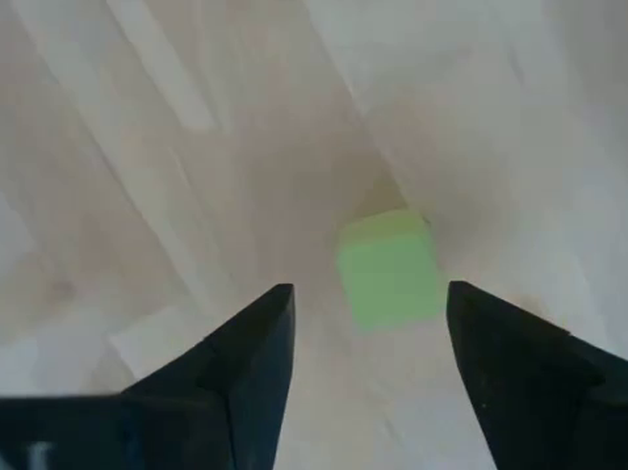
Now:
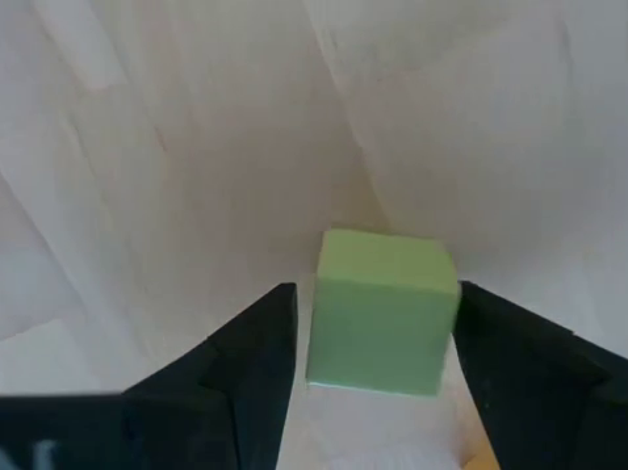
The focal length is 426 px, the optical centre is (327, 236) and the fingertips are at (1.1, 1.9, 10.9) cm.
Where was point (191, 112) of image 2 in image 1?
[259, 136]
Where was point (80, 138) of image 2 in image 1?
[184, 164]
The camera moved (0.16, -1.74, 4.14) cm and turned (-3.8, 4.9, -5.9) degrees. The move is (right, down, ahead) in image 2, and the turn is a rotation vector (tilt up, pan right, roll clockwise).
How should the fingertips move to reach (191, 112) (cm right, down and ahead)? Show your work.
In image 1: (259, 136)
Lens distortion: small
Corrected for the turn = (259, 136) rotated by (3.8, -4.9, 5.9) degrees = (232, 95)
Shift in x = 232 - 191 = 41 px
Pixels from centre = 232 - 327 = -95 px
Depth = (focal length × move right - pixels from centre × move ahead) / shift = (426 × 0.16 - (-95) × 4.14) / 41 = (68.16 - (-393.3)) / 41 = 461.46 / 41 = 11.3 cm
Right of the camera = (x - centre x) × depth / focal length = (191 - 327) × 11.3 / 426 = -3.6 cm
Down from the camera = (y - centre y) × depth / focal length = (112 - 236) × 11.3 / 426 = -3.3 cm
From the fingertips = (right, down, depth) - fingertips = (-3.6, -3.3, 11.3) - (1.1, 1.9, 10.9) = (-4.7, -5.2, 0.4) cm
Between the fingers? no
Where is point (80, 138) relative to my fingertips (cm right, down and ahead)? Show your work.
In image 1: (184, 164)
Lens distortion: small
Corrected for the turn = (184, 164) rotated by (3.8, -4.9, 5.9) degrees = (150, 115)
Shift in x = 150 - 80 = 70 px
Pixels from centre = 150 - 327 = -177 px
Depth = (focal length × move right - pixels from centre × move ahead) / shift = (426 × 0.16 - (-177) × 4.14) / 70 = (68.16 - (-732.78)) / 70 = 800.94 / 70 = 11.4 cm
Right of the camera = (x - centre x) × depth / focal length = (80 - 327) × 11.4 / 426 = -6.6 cm
Down from the camera = (y - centre y) × depth / focal length = (138 - 236) × 11.4 / 426 = -2.6 cm
From the fingertips = (right, down, depth) - fingertips = (-6.6, -2.6, 11.4) - (1.1, 1.9, 10.9) = (-7.7, -4.5, 0.5) cm
Between the fingers? no
